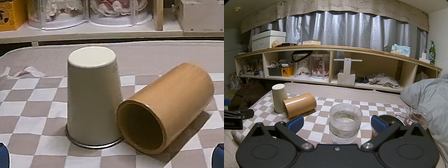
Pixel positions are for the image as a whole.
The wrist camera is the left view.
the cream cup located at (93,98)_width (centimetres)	7
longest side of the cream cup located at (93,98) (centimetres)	13
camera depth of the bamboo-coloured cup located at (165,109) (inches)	13
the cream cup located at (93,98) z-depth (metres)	0.35
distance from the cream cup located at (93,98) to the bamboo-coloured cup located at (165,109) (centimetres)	8
